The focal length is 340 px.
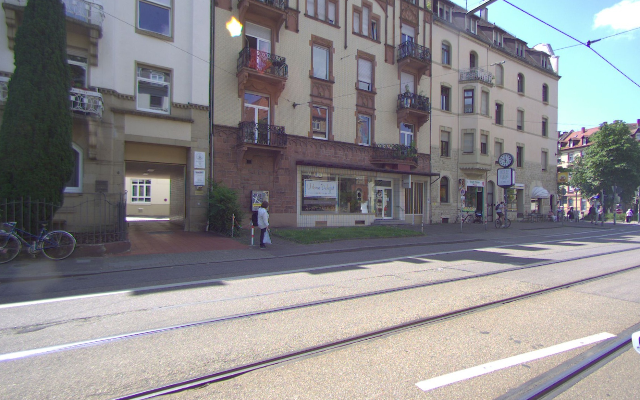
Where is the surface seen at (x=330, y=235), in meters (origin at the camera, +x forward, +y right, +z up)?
(13.65, 0.41, -1.37)

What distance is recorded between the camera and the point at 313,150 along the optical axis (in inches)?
787

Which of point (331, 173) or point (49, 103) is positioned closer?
point (49, 103)

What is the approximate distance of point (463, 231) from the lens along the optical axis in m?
19.2

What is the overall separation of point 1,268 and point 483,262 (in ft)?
36.9

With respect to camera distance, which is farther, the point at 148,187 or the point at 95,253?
the point at 148,187

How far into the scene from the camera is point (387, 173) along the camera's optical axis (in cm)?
2322

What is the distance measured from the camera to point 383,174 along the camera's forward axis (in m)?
23.1

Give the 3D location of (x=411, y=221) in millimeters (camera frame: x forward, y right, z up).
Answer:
(24640, 6739, -1509)

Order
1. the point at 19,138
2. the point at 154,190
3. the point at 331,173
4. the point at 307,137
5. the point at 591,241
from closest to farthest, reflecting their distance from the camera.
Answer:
1. the point at 19,138
2. the point at 591,241
3. the point at 307,137
4. the point at 331,173
5. the point at 154,190

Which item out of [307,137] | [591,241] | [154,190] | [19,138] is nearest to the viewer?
[19,138]

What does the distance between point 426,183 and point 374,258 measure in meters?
17.5

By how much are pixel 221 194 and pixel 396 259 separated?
27.3ft

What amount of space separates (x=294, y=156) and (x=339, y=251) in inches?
362

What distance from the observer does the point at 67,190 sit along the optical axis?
1328 cm

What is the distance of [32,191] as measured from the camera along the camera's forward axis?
873cm

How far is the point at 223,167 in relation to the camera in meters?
17.1

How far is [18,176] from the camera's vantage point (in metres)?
8.62

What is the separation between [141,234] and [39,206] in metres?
4.68

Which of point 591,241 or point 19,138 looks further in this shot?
point 591,241

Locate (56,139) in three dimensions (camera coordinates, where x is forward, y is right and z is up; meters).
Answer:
(9.04, -7.04, 1.55)

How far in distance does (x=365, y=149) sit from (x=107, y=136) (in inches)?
566

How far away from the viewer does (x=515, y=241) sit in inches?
583
